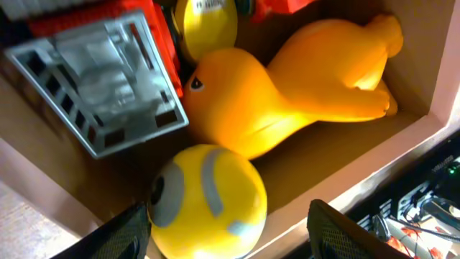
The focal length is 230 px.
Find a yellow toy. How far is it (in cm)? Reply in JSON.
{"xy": [208, 208], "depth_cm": 9.6}
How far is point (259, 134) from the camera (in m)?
0.124
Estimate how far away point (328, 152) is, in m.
0.155
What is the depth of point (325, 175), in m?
0.141
